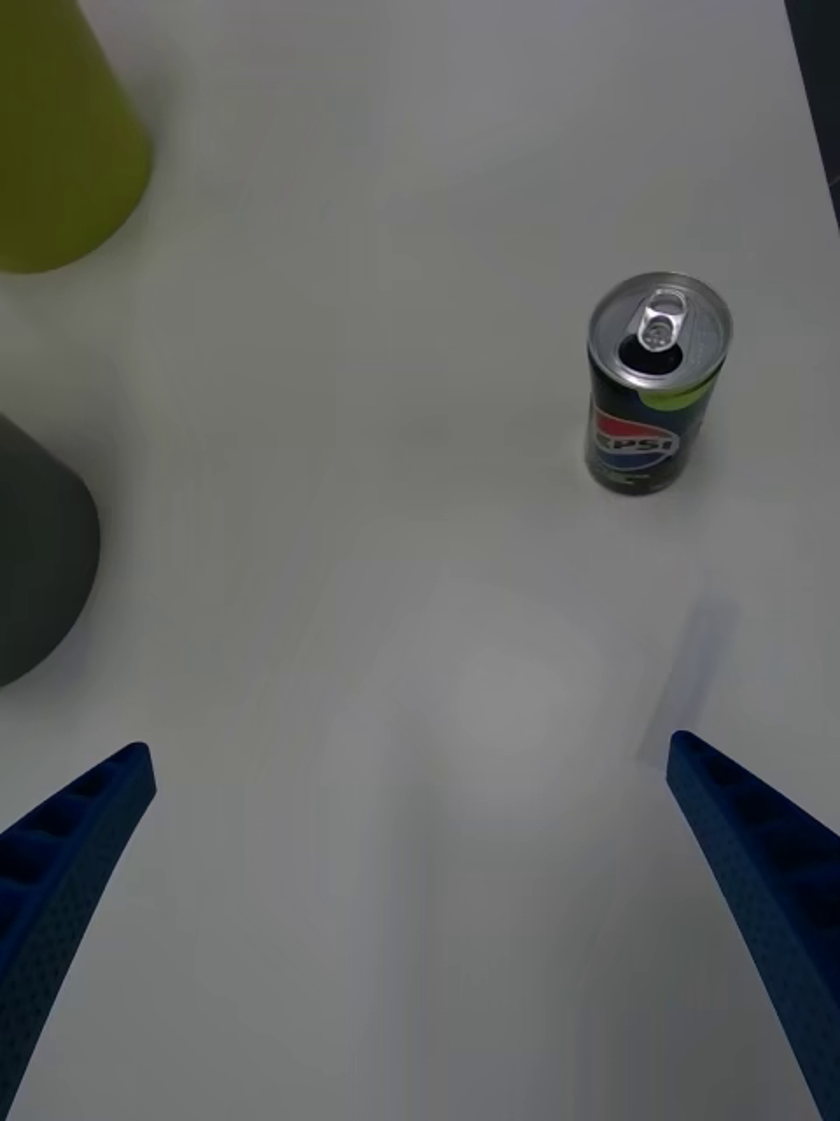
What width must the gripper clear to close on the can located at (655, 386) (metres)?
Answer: Around 0.05 metres
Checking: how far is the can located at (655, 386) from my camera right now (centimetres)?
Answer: Around 25 centimetres
